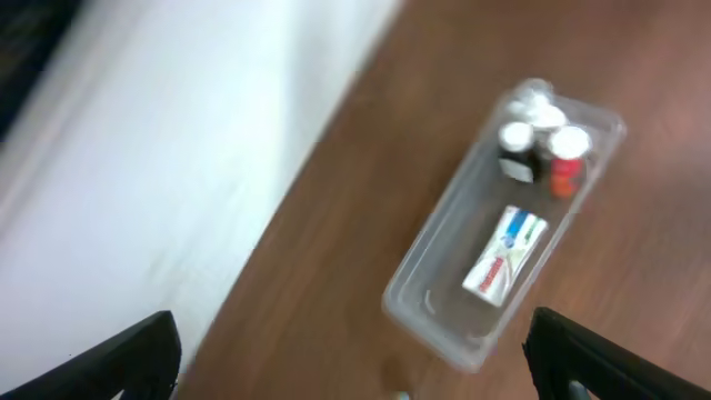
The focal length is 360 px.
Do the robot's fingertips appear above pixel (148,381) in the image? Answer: Yes.
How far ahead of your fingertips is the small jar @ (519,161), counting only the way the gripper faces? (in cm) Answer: Close to 34.1 centimeters.
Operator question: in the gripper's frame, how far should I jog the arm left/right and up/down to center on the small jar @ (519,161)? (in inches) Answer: It's 7.7 inches to the right and 3.0 inches down in the gripper's frame.
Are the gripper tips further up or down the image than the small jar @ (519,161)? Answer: The gripper tips are further down in the image.
